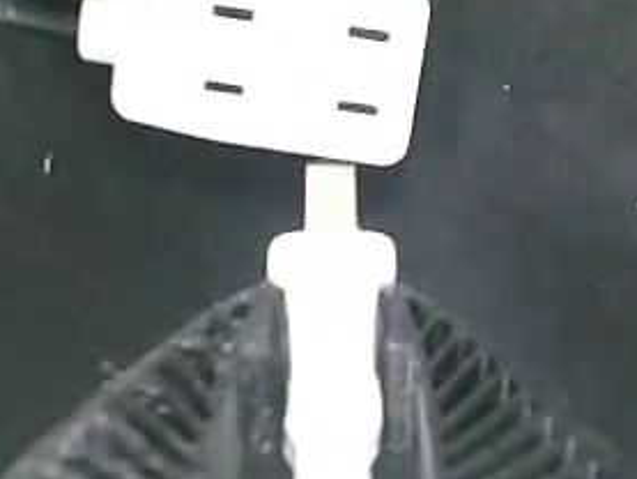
- The white two-prong plug at (329,415) further away than the spot at pixel (192,256)? (Y/N)
- N
- what is distance of the white outlet block at (270,58) to the camera
A rough figure will do. Don't use digits.
- seventeen centimetres
- Determine whether the spot at pixel (421,337) is positioned farther from the camera than the spot at pixel (123,162). (Y/N)
- N
- How far from the camera would you say the spot at pixel (571,464) is? A rough figure will do. Don't use digits.
- ten centimetres
- how much further is the spot at pixel (599,183) than the spot at pixel (72,473) from the cam
A rough figure will do. Don't use digits.
- nine centimetres
- Distance from the white two-prong plug at (329,415) to the white outlet block at (270,58)? A rough figure will do. Don't use digits.
- six centimetres
